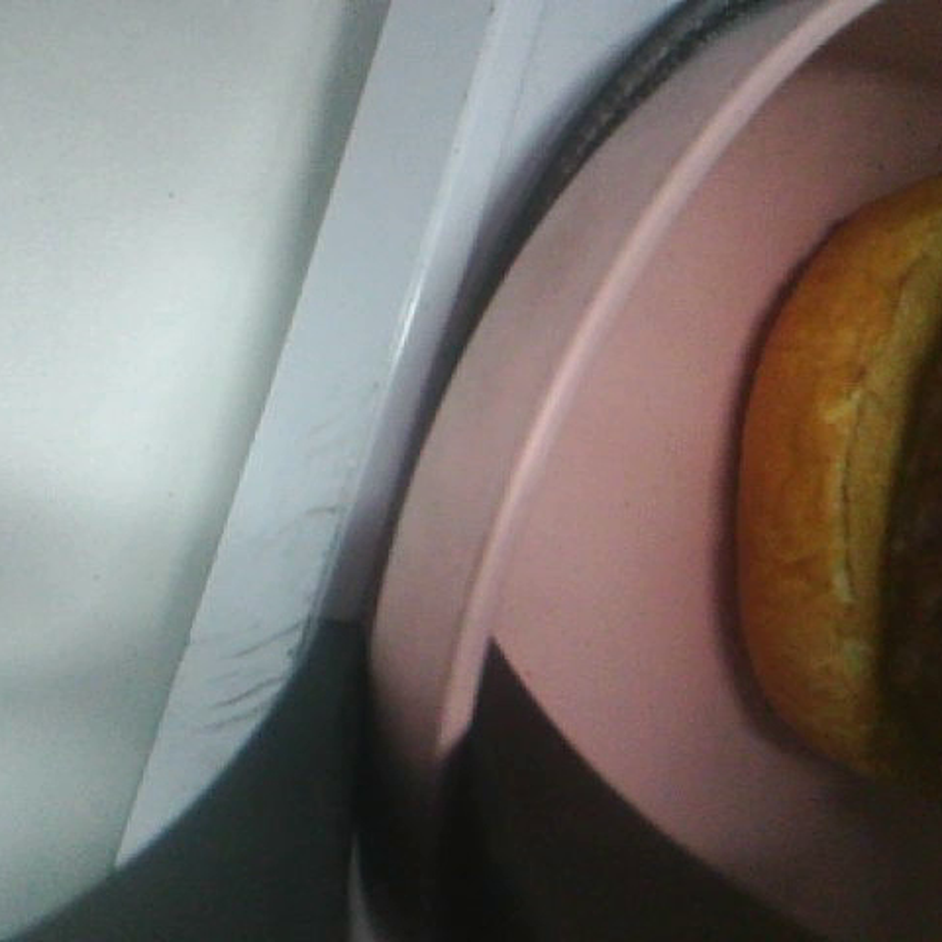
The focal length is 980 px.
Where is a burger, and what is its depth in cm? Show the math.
Location: (860, 491)
Endpoints: (875, 201), (875, 776)
Size in the image = 776 - 201 = 575 px
Actual size ≈ 8.3 cm
Distance from the camera = focal length · actual size / size in the image = 980 · 8.3 / 575 = 14.1 cm
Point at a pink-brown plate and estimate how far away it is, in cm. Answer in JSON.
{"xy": [585, 450], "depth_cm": 13.9}
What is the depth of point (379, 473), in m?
0.13
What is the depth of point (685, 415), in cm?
14.8
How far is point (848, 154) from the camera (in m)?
0.14
